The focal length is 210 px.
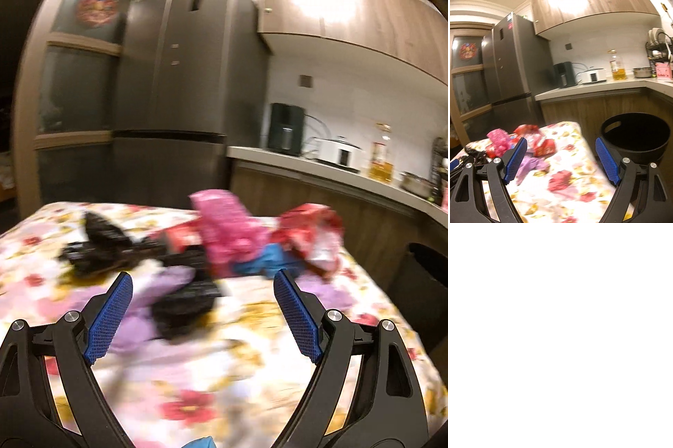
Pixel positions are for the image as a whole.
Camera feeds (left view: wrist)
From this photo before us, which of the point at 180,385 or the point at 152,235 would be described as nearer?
the point at 180,385

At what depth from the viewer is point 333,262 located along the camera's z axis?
25.1cm

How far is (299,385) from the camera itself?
0.475ft

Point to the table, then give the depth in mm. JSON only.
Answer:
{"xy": [34, 275], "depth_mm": 182}

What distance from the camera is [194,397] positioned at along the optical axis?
127mm

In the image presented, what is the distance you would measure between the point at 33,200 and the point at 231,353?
45.00 inches

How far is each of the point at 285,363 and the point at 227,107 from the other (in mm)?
891

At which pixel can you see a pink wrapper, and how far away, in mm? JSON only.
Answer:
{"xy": [227, 224], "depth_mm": 271}

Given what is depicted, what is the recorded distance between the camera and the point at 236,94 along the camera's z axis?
0.83 metres

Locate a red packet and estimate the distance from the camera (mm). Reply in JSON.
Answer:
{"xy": [182, 238], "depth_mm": 277}

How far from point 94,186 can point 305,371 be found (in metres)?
1.39

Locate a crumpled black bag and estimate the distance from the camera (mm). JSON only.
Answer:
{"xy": [183, 310], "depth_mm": 158}

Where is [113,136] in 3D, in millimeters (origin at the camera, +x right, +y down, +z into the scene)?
(-657, -526, 1058)

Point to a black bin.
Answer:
[430, 275]

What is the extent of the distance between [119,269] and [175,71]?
0.91m

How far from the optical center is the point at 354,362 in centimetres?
16.4

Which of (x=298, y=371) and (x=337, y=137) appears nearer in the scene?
(x=298, y=371)

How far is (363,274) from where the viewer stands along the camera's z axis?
0.35 meters

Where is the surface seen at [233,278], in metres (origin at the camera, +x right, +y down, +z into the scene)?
(0.015, 0.074, 0.281)

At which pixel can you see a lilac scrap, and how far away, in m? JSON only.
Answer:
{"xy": [168, 275], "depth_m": 0.162}

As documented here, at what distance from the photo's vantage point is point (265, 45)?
3.169 feet

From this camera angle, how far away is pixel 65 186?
3.078 feet
